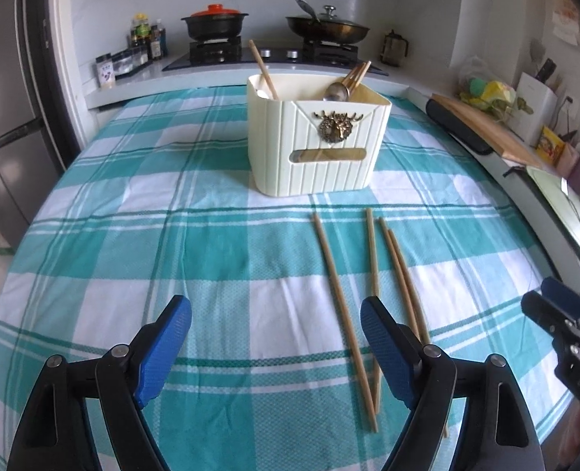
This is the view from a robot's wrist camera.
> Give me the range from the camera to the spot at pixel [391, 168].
14.9 inches
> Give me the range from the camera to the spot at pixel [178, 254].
9.5 inches
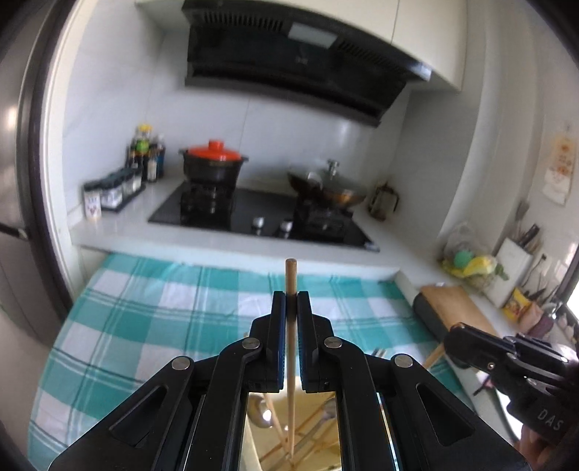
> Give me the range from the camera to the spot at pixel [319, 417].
8.5 inches
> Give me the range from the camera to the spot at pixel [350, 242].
29.4 inches
